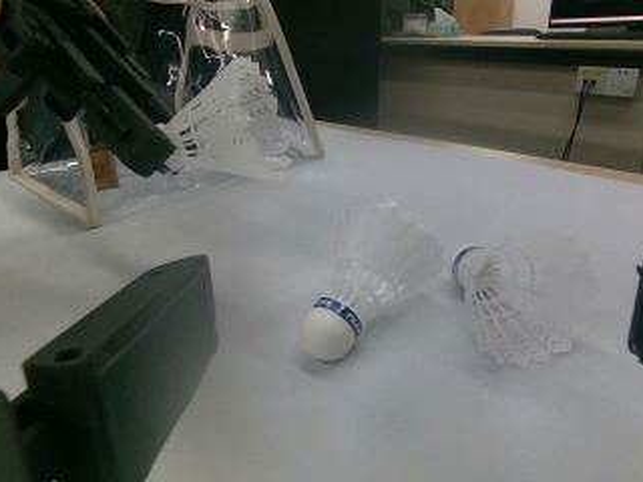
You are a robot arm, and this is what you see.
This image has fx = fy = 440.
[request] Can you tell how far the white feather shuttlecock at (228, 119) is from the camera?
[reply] Close to 210 mm.
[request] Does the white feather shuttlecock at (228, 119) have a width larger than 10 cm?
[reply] Nope
